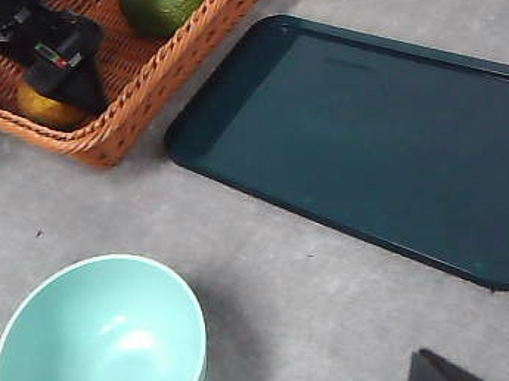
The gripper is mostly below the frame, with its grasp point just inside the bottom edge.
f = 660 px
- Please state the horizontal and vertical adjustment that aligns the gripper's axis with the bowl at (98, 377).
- 4.0 cm to the left, 16.4 cm down.
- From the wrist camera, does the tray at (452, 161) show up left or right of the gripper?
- Right.
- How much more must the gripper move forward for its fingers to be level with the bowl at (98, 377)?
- 23.1 cm.
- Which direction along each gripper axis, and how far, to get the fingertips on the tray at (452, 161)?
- 18.2 cm to the right, 5.1 cm down, 30.1 cm forward.
